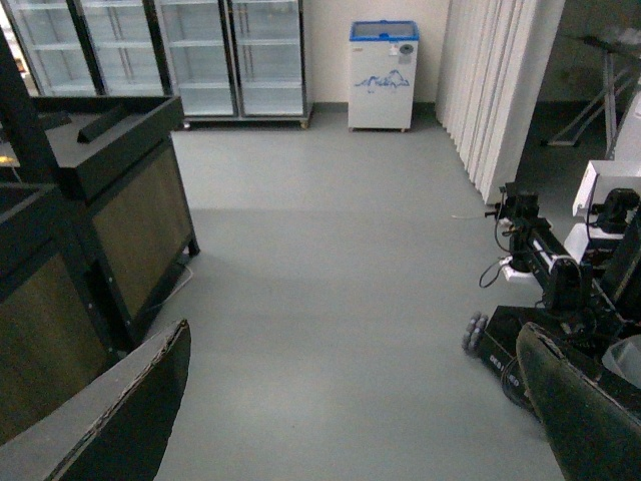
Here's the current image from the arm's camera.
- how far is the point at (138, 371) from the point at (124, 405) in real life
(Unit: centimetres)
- Roughly 0.7cm.
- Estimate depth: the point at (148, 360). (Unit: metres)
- Its depth is about 0.081m.
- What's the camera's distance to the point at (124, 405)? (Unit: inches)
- That's 2.8in.
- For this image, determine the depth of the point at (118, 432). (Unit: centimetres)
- About 7.1cm from the camera.
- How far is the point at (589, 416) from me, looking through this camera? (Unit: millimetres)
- 77mm from the camera.
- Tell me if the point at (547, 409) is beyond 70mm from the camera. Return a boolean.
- true
